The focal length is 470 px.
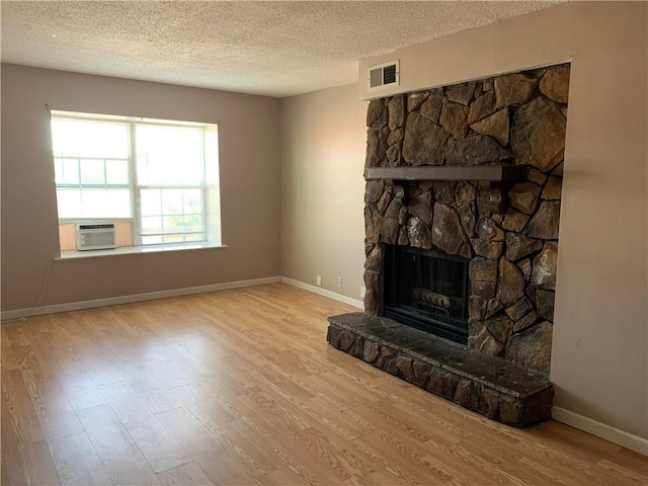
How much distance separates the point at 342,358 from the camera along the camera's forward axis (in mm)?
3699

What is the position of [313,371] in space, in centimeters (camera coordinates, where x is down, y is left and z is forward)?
(94, 8, 347)

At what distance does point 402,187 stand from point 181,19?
198cm

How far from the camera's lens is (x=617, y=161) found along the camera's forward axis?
2.47m

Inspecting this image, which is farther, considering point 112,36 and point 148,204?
point 148,204

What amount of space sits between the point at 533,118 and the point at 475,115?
0.44 m

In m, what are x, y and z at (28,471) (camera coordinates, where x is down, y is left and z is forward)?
(1.08, 1.40, 2.25)

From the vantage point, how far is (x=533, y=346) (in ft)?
9.66

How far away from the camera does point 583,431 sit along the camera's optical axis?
266cm

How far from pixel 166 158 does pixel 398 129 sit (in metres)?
3.13

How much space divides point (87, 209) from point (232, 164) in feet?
5.63

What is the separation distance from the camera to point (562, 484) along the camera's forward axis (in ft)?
7.18

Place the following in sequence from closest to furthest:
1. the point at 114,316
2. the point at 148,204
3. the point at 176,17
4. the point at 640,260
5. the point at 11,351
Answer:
the point at 640,260
the point at 176,17
the point at 11,351
the point at 114,316
the point at 148,204

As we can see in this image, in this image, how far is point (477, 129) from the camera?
321cm

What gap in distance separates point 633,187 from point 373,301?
2.22m

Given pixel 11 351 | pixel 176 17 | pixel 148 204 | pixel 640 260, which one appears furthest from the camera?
pixel 148 204

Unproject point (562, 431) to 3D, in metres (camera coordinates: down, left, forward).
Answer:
(1.06, -1.34, 2.67)

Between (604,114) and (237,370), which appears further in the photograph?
(237,370)

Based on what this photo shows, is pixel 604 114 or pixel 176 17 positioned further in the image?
pixel 176 17

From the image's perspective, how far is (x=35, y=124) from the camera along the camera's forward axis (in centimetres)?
457

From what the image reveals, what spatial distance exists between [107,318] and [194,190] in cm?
199

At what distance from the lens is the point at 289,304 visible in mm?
5297

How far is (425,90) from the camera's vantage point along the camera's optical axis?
3590mm
